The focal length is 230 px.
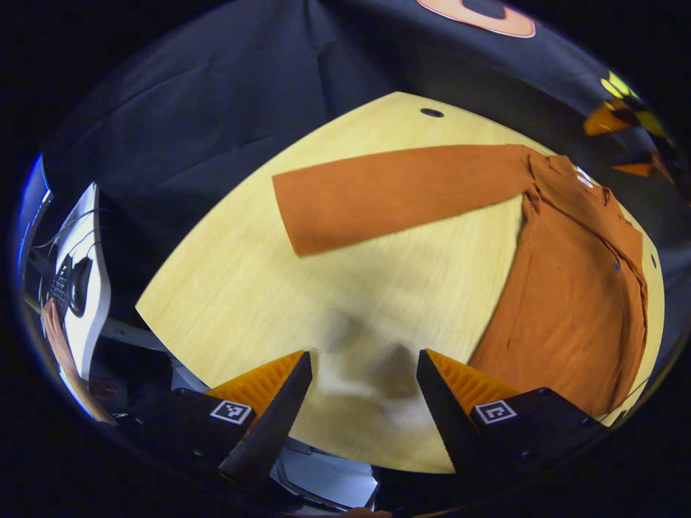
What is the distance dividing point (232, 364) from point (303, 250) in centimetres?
13.7

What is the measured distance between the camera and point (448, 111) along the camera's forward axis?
0.41 m

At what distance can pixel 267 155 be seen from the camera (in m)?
0.58

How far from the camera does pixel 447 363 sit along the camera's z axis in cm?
11.5

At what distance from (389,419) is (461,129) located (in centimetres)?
54.4

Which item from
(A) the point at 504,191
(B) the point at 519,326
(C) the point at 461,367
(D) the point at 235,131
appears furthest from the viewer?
(D) the point at 235,131

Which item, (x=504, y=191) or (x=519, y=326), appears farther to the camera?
(x=504, y=191)

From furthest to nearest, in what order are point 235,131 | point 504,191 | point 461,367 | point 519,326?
1. point 235,131
2. point 504,191
3. point 519,326
4. point 461,367

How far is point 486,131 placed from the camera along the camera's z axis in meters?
0.37

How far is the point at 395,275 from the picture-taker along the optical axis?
0.674 feet

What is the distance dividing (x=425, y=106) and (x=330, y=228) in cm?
47.2

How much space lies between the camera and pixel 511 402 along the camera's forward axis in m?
0.06

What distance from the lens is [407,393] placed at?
0.15m

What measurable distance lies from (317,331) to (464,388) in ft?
0.41

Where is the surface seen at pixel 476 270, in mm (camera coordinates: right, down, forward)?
(133, 13, 206)

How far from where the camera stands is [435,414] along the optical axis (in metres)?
0.09

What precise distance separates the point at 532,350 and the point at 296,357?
219 millimetres

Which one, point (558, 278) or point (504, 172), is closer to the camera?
point (558, 278)

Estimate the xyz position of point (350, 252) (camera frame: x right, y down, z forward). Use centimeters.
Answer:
(0.4, -0.7, 21.7)

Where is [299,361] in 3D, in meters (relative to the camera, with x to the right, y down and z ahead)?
(-0.030, 0.072, 0.129)

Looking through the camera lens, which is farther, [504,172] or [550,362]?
[504,172]

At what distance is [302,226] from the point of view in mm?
230
